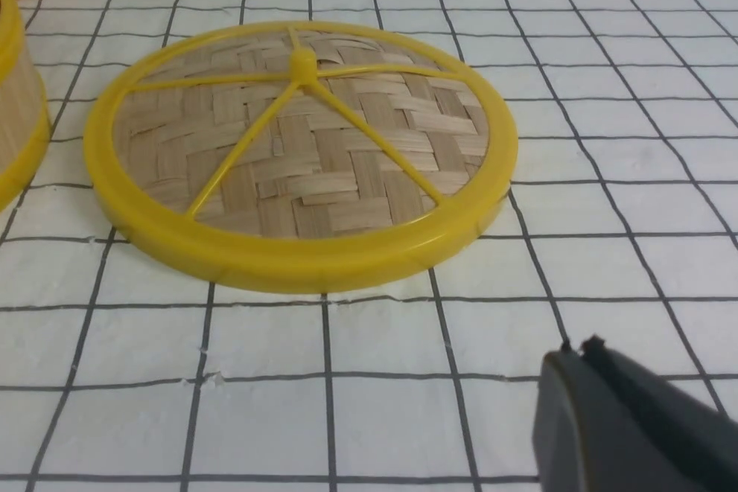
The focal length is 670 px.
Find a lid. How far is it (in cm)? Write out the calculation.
Position in the image: (304, 160)
Edges: (84, 157), (516, 157)
Size in pixels = 516 - 84 = 432 px
Real size ≈ 20.8 cm
Depth = focal length · real size / size in pixels = 670 · 20.8 / 432 = 32.3 cm
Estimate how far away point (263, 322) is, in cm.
27.7
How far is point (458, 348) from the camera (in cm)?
26.8
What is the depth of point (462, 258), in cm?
30.4
